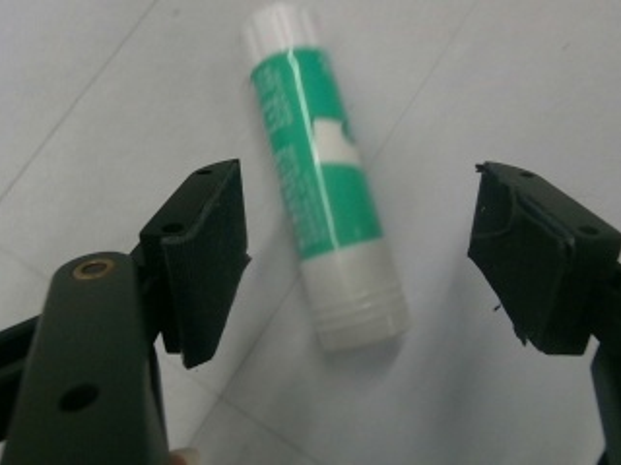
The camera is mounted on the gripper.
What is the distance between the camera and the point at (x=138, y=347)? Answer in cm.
6.0 cm
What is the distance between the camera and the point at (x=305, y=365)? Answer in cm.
12.8 cm
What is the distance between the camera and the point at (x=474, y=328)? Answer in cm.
12.8 cm
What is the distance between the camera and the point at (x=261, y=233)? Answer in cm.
13.3 cm
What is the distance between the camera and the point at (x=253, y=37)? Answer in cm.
11.9 cm
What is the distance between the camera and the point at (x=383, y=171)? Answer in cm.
13.5 cm
